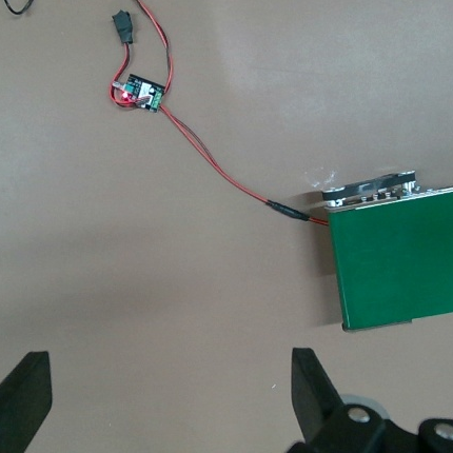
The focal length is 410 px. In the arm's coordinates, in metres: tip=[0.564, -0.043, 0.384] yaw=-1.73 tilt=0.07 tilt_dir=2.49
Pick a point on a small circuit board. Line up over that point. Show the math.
Small circuit board: pixel (143, 90)
Spot straight below the gripper: (201, 207)
Offset right in the image ≈ -0.070 m
Offset up in the image ≈ 0.154 m
Image right, in the arm's axes = (cos(yaw), sin(yaw)) = (cos(-1.73), sin(-1.73)) = (-0.159, -0.987)
Image up, in the arm's axes = (-sin(yaw), cos(yaw)) = (0.987, -0.159)
Move = offset right × image right + offset up × image up = -0.070 × (-0.159, -0.987) + 0.154 × (0.987, -0.159) = (0.163, 0.045) m
Target = tip + move = (0.564, -0.043) + (0.163, 0.045) = (0.727, 0.002) m
Distance to move = √(0.163² + 0.045²) = 0.169 m
Lined up before the move (within 0.02 m)? 0.169 ≥ 0.02, so no
